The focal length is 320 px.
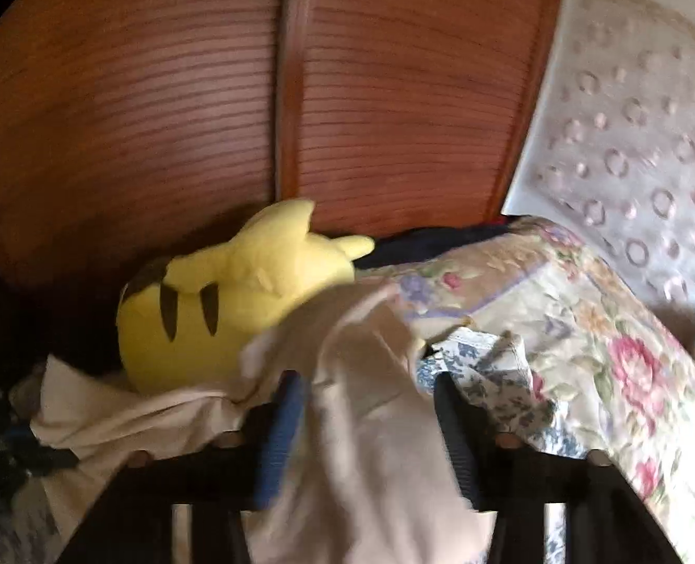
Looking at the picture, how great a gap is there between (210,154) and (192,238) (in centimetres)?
20.4

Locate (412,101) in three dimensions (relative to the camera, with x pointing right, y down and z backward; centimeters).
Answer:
(15.1, -43.9, -68.8)

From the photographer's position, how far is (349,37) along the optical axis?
0.515 meters

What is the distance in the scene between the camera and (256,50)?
482 mm

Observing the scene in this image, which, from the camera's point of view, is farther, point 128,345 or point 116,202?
point 116,202

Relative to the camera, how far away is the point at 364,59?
0.563 m

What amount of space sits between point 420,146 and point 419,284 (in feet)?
1.214

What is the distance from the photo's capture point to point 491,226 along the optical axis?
3.609 feet

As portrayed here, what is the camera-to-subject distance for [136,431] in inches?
9.26

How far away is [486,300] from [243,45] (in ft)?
2.652

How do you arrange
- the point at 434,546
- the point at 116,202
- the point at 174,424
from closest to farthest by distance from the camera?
the point at 434,546 → the point at 174,424 → the point at 116,202

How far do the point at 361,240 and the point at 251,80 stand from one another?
18.30 inches

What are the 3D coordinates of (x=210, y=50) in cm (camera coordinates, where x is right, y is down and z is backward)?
(-25.7, -42.6, -44.3)

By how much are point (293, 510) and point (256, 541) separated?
1.64 inches

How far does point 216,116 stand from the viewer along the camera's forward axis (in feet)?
1.785

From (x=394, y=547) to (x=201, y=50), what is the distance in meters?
0.739

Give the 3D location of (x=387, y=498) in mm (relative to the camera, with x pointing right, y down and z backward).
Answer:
(30, 172, -217)

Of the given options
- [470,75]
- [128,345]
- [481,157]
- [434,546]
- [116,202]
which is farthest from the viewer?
[481,157]

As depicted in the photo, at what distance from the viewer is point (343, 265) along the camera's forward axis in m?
0.627

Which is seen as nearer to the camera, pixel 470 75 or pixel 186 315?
pixel 186 315

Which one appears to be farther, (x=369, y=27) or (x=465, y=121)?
(x=465, y=121)

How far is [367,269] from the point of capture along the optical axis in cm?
76.2

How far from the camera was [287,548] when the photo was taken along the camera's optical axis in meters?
0.182
